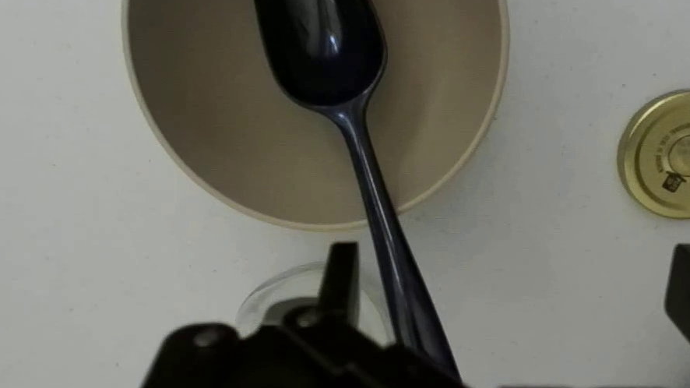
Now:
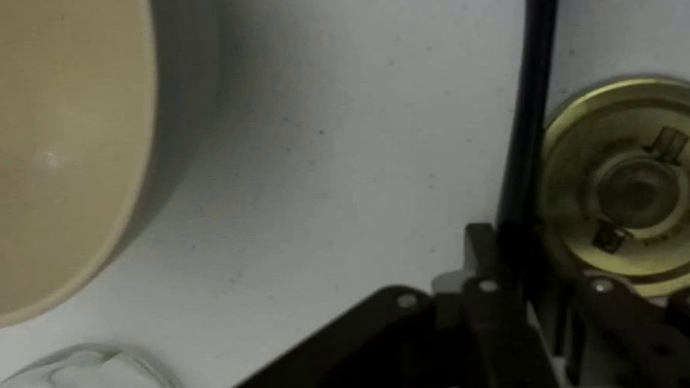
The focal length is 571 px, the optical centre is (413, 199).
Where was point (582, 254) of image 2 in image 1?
[657, 193]
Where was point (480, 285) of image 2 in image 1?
on the gripper
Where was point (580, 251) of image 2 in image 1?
[655, 190]
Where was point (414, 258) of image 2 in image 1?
[548, 200]
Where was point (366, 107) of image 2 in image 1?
[527, 105]
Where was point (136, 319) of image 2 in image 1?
hidden
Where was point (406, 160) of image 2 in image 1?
[549, 138]
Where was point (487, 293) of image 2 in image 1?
on the gripper
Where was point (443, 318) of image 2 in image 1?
on the gripper
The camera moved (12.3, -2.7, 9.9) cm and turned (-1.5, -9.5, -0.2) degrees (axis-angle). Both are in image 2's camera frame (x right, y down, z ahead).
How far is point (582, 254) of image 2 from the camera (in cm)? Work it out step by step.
In image 1: (657, 193)
Lens distortion: small
Corrected for the turn = (657, 193) rotated by (1.5, 9.5, 0.2) degrees = (779, 178)
Disparity in x = 779 − 582 = 197 px
Pixels from centre = 779 − 413 = 366 px
Depth = (focal length × move right − pixels from centre × move ahead) / disparity = (571 × 12.3 − 366 × 9.9) / 197 = (7023.3 − 3623.4) / 197 = 3399.9 / 197 = 17.3 cm
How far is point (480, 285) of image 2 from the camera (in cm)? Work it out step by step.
In image 1: it moves with the camera, so can't triangulate
Estimated depth ≈ 12.8 cm
